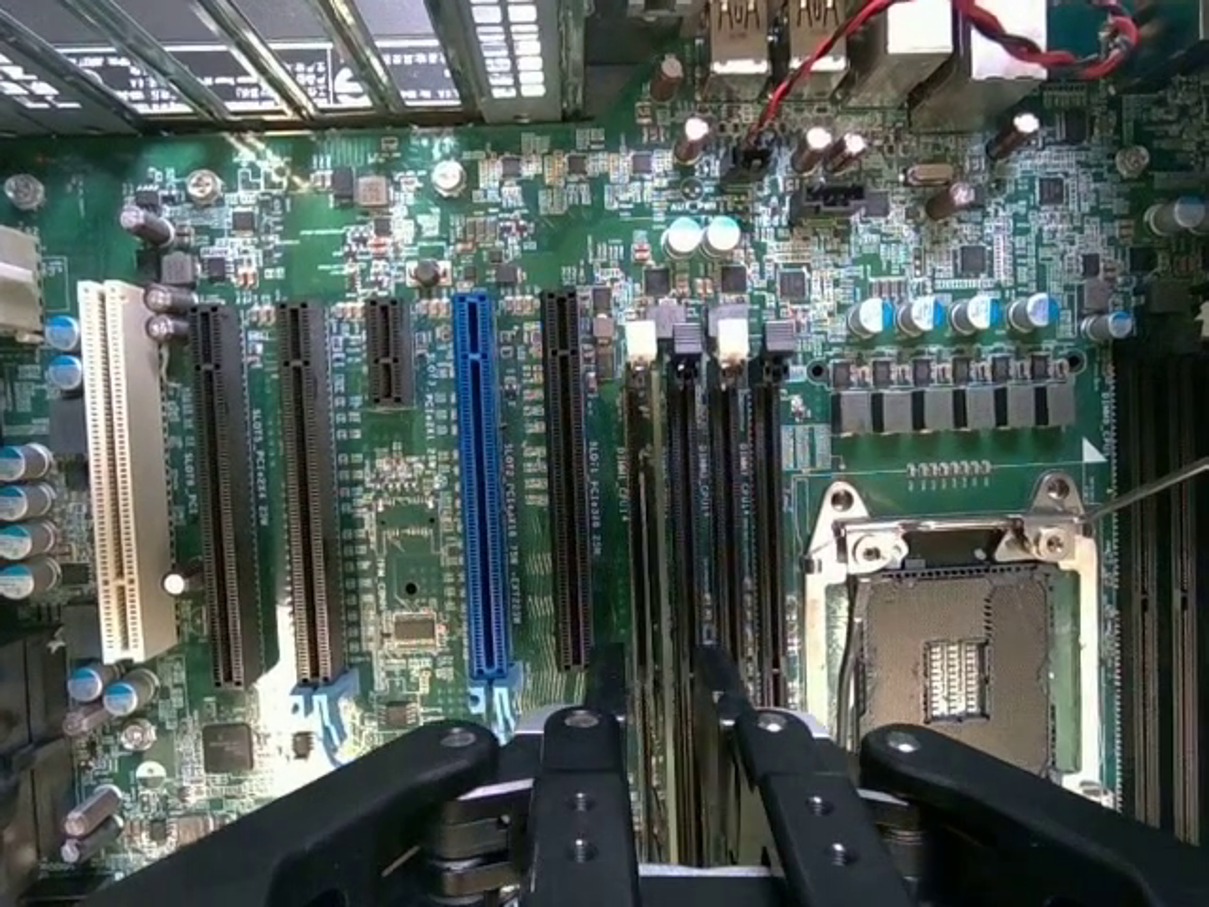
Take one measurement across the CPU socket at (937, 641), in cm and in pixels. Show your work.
Real size ≈ 7.9 cm
Opposite edges: (804, 647), (1102, 634)
Apparent size = √((1102 − 804)² + (647 − 634)²) = 298 px
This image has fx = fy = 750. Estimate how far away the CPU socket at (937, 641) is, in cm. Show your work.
Depth = focal length × real size / apparent size = 750 × 7.9 / 298 = 19.9 cm
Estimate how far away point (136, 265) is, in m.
0.179
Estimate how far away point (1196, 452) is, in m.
0.188
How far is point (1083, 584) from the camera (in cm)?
19.0
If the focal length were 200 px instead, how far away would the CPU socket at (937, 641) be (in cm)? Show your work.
Depth = focal length × real size / apparent size = 200 × 7.9 / 298 = 5.3 cm
